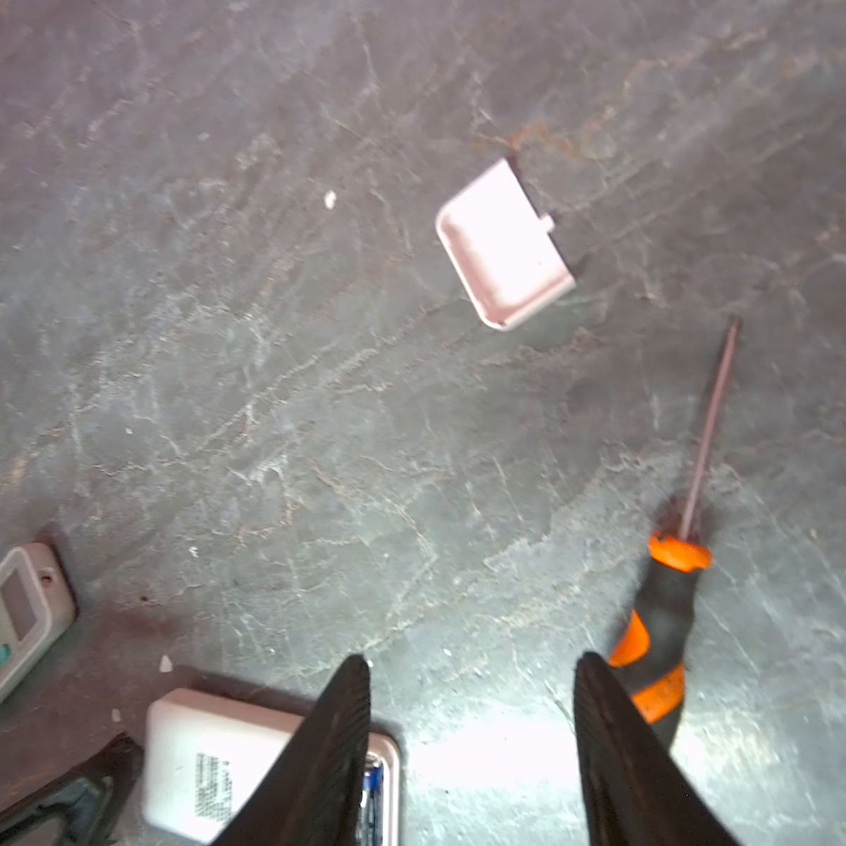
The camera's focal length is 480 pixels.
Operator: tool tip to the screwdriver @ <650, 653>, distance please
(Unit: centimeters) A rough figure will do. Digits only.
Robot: 9
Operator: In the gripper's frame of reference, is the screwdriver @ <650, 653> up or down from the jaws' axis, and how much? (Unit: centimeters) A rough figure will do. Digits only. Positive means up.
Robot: -5
